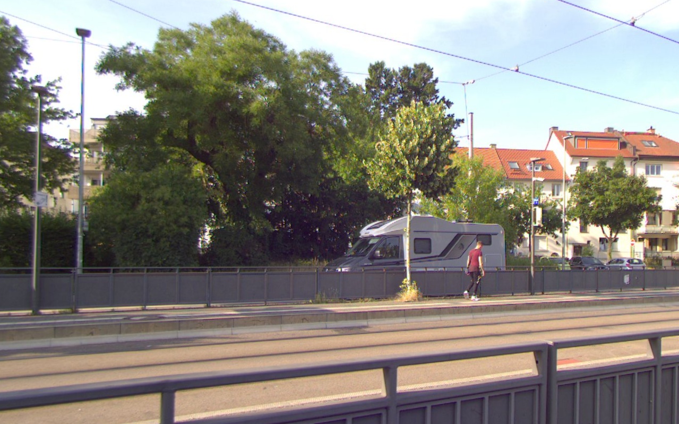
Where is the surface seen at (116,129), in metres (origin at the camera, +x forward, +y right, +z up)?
(22.43, -9.02, 3.20)

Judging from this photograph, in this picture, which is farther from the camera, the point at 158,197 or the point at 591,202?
the point at 591,202

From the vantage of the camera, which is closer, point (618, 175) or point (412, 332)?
point (412, 332)

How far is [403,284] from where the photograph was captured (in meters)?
15.1

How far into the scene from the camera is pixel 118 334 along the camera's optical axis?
955 cm

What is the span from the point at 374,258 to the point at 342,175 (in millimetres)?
17852

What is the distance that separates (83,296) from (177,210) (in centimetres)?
829

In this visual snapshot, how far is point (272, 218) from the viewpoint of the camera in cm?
3035

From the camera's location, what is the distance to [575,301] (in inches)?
578

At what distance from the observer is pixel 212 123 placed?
22543mm

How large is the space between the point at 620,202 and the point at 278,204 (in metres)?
34.6

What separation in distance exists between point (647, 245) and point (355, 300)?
5946 cm

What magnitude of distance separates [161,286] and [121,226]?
822cm

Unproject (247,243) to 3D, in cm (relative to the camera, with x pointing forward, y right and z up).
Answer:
(2540, -435, -145)

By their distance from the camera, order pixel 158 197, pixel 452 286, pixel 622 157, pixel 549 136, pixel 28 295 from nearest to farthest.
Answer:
pixel 28 295, pixel 452 286, pixel 158 197, pixel 622 157, pixel 549 136

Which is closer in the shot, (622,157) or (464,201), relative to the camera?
(464,201)

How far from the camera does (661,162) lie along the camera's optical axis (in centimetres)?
6015

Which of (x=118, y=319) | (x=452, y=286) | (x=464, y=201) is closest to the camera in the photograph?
(x=118, y=319)

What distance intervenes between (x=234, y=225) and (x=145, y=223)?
19.1 ft

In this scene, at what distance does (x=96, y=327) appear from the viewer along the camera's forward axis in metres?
9.55

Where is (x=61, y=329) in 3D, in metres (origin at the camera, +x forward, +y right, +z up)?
(9.35, -4.73, -1.95)

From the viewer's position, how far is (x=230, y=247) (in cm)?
2413

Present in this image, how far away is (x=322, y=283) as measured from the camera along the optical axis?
14.4 metres
